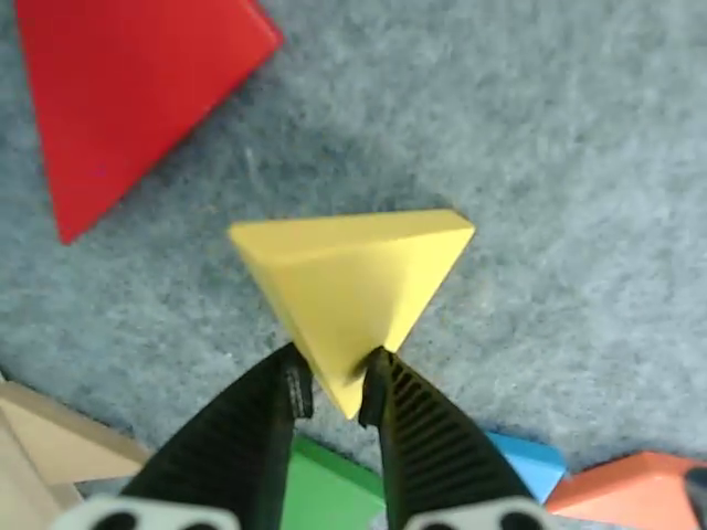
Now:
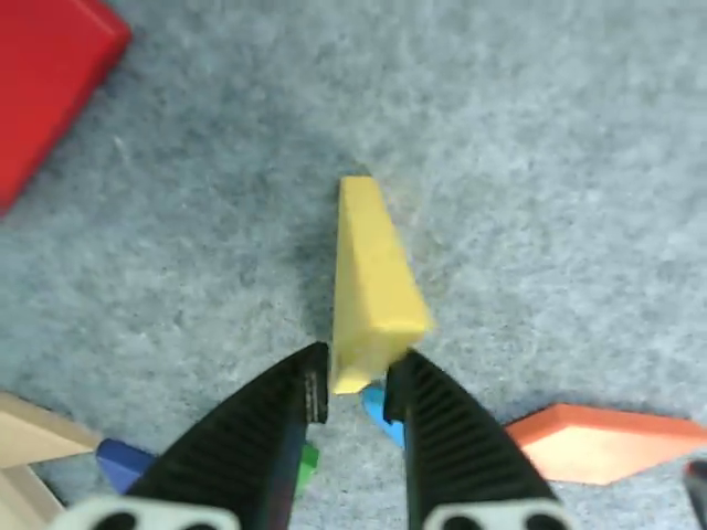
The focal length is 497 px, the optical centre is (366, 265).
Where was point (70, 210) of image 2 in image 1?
[173, 219]
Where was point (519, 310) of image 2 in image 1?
[627, 358]
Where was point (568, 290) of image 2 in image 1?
[680, 342]
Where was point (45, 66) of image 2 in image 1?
[190, 67]
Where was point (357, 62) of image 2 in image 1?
[519, 94]
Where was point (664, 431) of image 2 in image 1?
out of view
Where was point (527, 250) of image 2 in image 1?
[649, 298]
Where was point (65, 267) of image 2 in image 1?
[156, 279]
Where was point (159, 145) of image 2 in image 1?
[287, 160]
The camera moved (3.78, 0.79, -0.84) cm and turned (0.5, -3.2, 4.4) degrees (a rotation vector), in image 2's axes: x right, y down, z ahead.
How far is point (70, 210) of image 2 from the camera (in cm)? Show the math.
In image 1: (173, 219)
Lens distortion: small
Without the rotation = (173, 219) rotated by (-0.5, 3.2, -4.4) degrees = (202, 238)
Disparity in x = 202 − 70 = 132 px
Pixels from centre = 202 − 366 = -164 px
Depth = (focal length × move right − pixels from centre × move ahead) ÷ disparity = (497 × 3.78 − (-164) × (-0.84)) ÷ 132 = (1878.66 − 137.76) ÷ 132 = 1740.9 ÷ 132 = 13.2 cm
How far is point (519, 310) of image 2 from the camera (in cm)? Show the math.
In image 1: (627, 358)
Lens distortion: small
Without the rotation = (627, 358) rotated by (-0.5, 3.2, -4.4) degrees = (671, 343)
Disparity in x = 671 − 519 = 152 px
Pixels from centre = 671 − 366 = 305 px
Depth = (focal length × move right − pixels from centre × move ahead) ÷ disparity = (497 × 3.78 − 305 × (-0.84)) ÷ 152 = (1878.66 − (-256.2)) ÷ 152 = 2134.86 ÷ 152 = 14.0 cm
